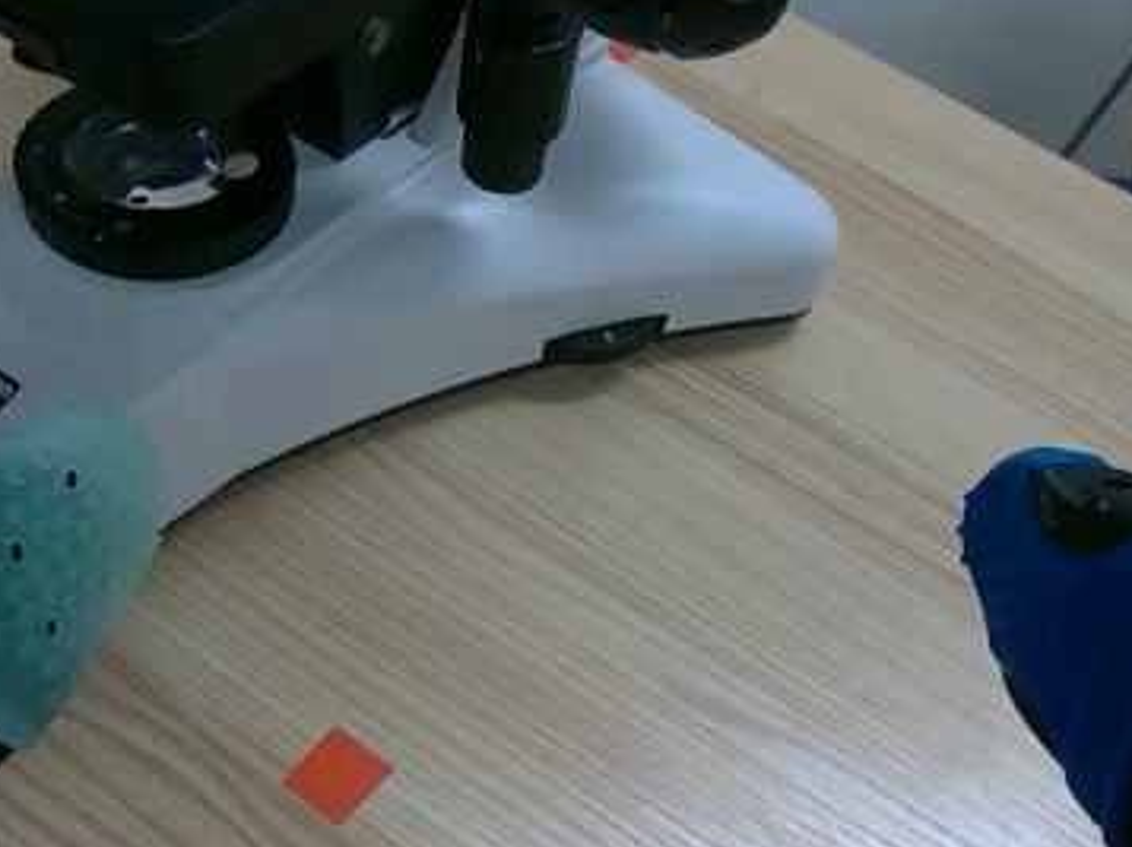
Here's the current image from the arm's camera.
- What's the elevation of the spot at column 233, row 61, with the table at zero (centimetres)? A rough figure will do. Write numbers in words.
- eighteen centimetres
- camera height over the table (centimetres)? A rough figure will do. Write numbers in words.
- thirty centimetres
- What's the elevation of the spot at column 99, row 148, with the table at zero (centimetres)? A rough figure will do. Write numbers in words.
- nine centimetres
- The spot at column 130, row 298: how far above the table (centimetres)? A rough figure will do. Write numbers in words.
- seven centimetres
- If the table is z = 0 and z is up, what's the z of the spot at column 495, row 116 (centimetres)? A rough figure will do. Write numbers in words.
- eleven centimetres
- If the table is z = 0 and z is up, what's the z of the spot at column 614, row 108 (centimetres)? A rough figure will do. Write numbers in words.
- six centimetres
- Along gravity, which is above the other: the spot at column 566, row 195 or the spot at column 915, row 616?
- the spot at column 566, row 195
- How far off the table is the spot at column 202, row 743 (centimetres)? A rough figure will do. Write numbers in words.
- zero centimetres
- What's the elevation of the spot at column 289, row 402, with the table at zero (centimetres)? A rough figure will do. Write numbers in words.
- four centimetres
